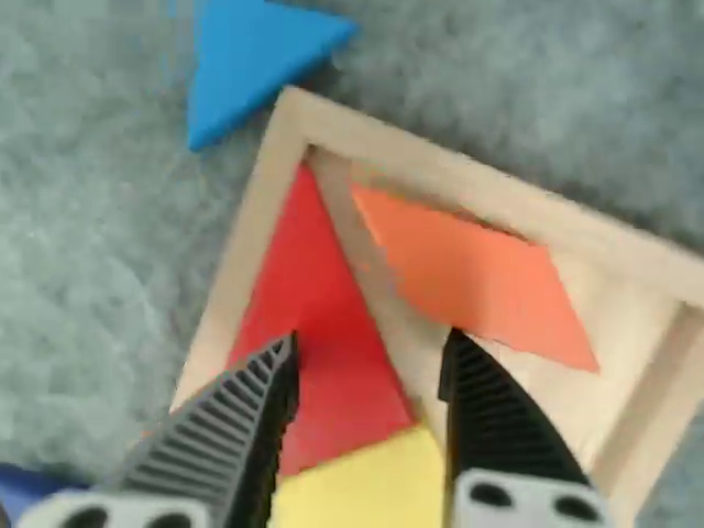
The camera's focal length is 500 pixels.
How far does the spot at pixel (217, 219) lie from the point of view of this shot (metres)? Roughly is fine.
0.13 metres

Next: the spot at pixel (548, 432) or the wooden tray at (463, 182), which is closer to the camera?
the spot at pixel (548, 432)

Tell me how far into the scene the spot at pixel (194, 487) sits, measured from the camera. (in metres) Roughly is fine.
0.08 metres

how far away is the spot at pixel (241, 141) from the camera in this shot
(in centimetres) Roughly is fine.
13 centimetres

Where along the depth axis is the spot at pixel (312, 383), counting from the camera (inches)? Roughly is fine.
5 inches

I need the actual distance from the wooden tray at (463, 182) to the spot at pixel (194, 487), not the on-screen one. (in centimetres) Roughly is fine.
8 centimetres

